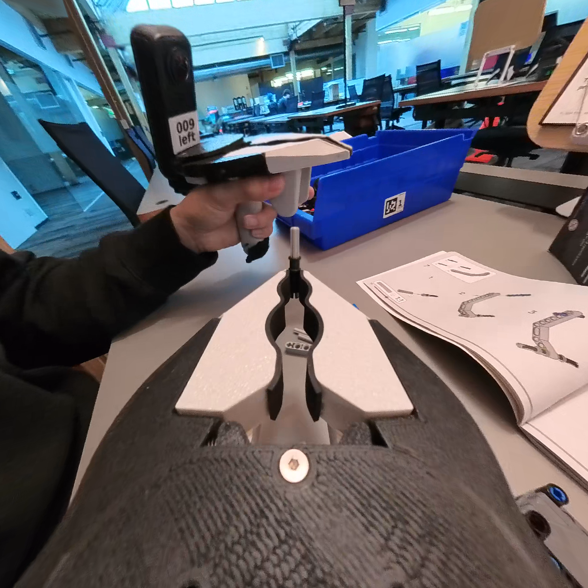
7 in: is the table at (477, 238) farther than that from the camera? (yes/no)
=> Yes
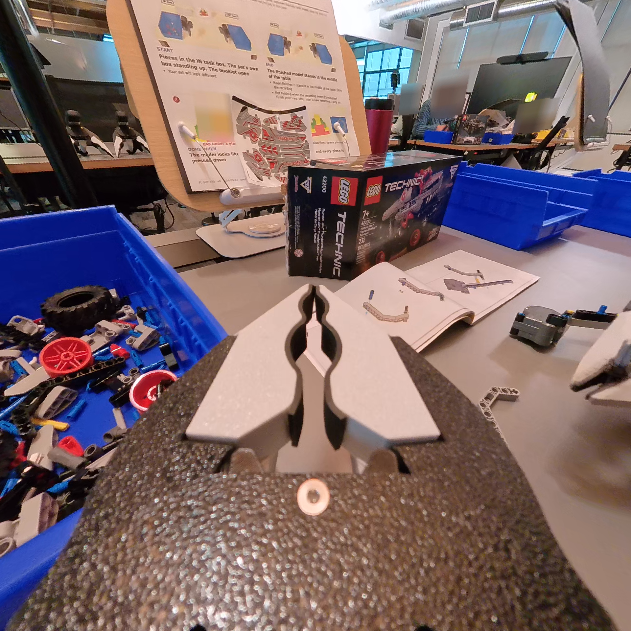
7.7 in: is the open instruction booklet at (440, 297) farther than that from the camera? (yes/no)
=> Yes
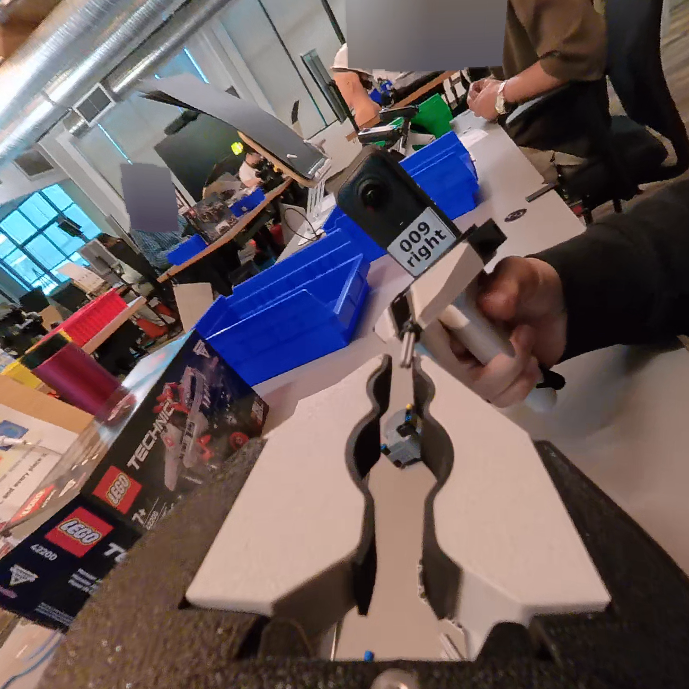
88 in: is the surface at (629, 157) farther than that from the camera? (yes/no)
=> No
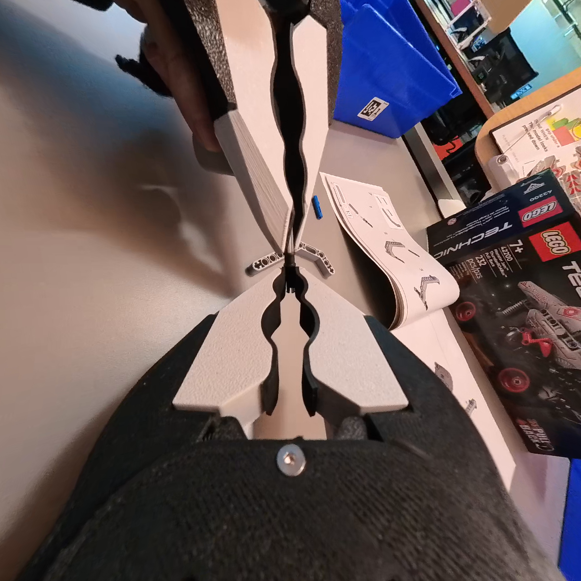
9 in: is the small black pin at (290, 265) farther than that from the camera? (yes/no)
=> No
